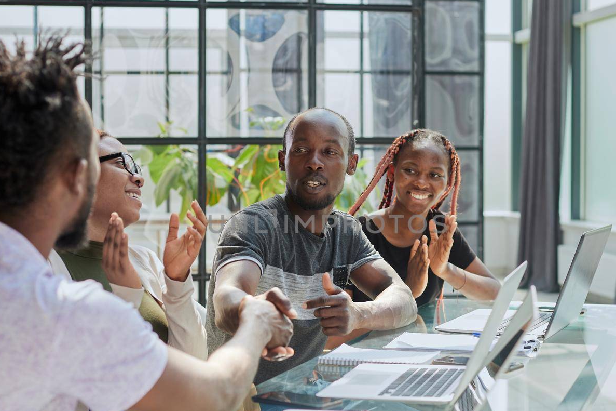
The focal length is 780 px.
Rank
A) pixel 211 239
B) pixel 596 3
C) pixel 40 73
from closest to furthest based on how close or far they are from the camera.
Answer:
pixel 40 73 → pixel 211 239 → pixel 596 3

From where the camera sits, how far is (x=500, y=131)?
717 centimetres

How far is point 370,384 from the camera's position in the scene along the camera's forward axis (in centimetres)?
139

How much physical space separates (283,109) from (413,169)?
1.57m

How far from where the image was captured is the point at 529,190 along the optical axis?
6451 mm

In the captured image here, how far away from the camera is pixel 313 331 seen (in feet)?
6.64

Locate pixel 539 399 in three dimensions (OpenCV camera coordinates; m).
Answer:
(0.41, 0.35, 1.37)

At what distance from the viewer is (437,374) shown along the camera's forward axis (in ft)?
4.78

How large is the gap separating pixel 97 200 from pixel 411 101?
7.97ft

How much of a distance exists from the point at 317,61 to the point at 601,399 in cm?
297

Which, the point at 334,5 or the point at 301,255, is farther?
the point at 334,5

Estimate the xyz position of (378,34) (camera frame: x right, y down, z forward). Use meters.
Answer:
(0.38, -0.91, 4.16)

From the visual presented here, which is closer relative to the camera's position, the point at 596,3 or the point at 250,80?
the point at 250,80

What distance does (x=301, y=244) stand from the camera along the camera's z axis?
2.07 metres

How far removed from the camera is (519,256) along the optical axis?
6574 millimetres

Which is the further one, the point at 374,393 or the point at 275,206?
the point at 275,206

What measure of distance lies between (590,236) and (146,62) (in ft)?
9.05

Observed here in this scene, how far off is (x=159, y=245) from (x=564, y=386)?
281 cm

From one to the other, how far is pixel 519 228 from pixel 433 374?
552cm

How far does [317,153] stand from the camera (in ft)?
6.94

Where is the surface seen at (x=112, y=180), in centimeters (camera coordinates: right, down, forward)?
(-52, -7, 209)

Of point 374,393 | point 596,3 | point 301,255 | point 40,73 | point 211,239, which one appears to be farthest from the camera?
point 596,3

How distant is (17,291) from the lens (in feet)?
2.76
